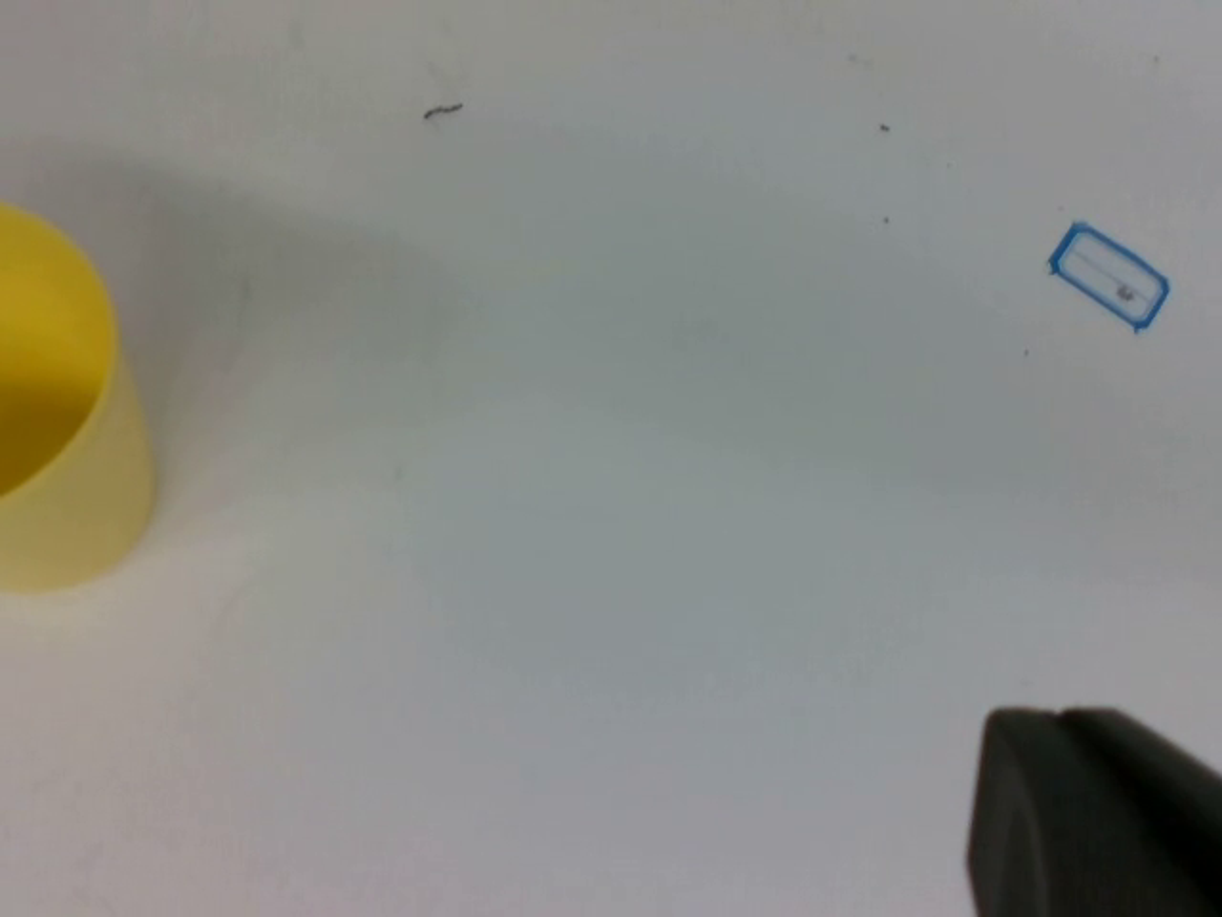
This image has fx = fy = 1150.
Measure longest side of the small blue-outlined label at (1108, 277). Tell me briefly. Around 4.0 centimeters long.
What's the depth of the small blue-outlined label at (1108, 277) in this frame? Tell me briefly. 39.2 centimeters.
